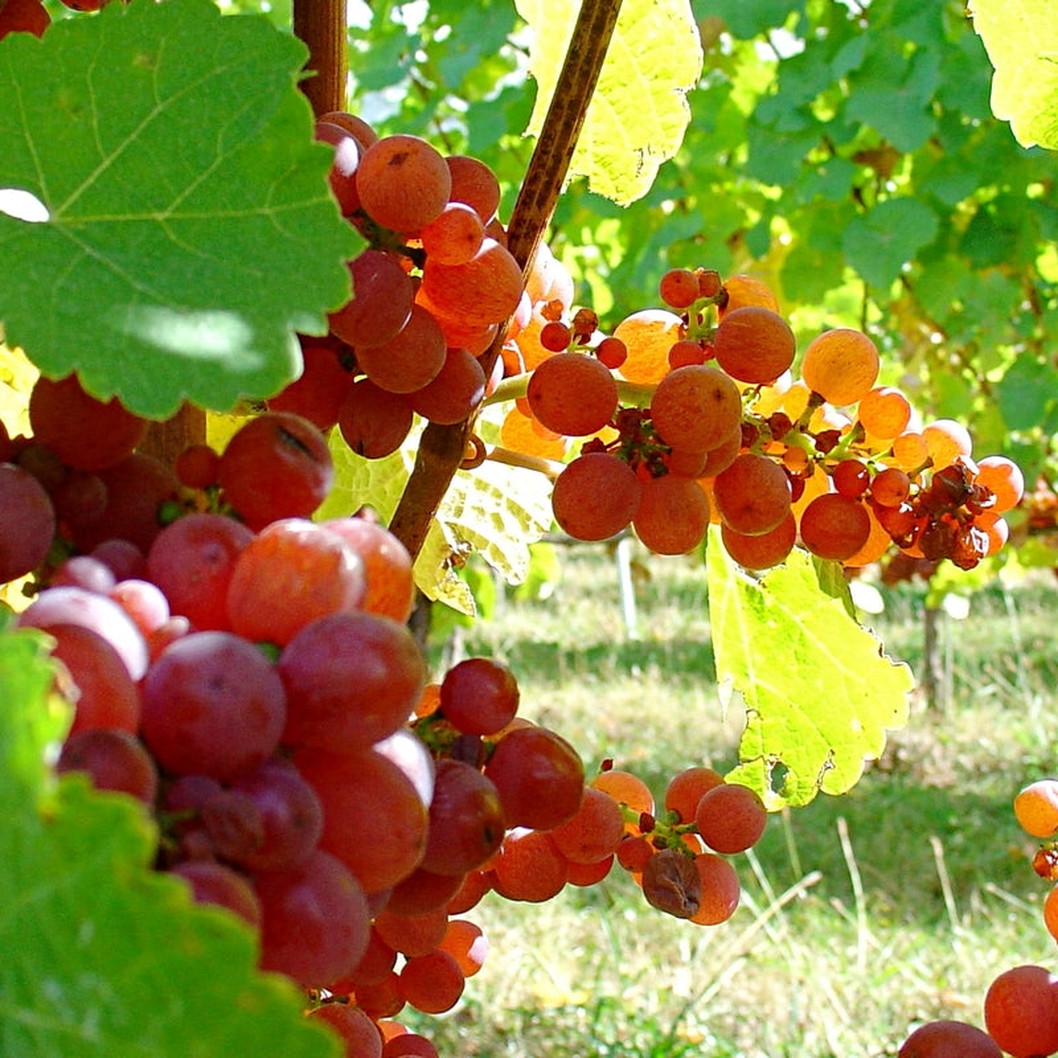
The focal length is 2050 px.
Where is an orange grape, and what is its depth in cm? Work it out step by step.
Location: (573, 394)
Opposite edges: (529, 381), (616, 406)
Size in the image = sqrt((616 - 529)^2 + (406 - 381)^2) = 91 px
Physical size: about 1.4 cm
Depth = focal length * physical size / size in the image = 2050 * 1.4 / 91 = 31.5 cm
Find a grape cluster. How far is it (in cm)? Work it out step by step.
Location: (750, 435)
Opposite edges: (532, 376), (1012, 507)
Size in the image = sqrt((1012 - 532)^2 + (507 - 376)^2) = 498 px
Physical size: about 7.9 cm
Depth = focal length * physical size / size in the image = 2050 * 7.9 / 498 = 32.5 cm
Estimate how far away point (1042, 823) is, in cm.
31.2
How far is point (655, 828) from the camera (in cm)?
31.2
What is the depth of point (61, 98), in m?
0.25
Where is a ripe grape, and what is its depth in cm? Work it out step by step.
Location: (368, 813)
Opposite edges: (328, 750), (405, 877)
Size in the image = sqrt((405 - 328)^2 + (877 - 750)^2) = 149 px
Physical size: about 1.6 cm
Depth = focal length * physical size / size in the image = 2050 * 1.6 / 149 = 22.0 cm
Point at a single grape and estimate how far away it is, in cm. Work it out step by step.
Location: (212, 706)
Opposite edges: (206, 774), (217, 632)
Size in the image = sqrt((217 - 206)^2 + (774 - 632)^2) = 142 px
Physical size: about 1.4 cm
Depth = focal length * physical size / size in the image = 2050 * 1.4 / 142 = 20.2 cm
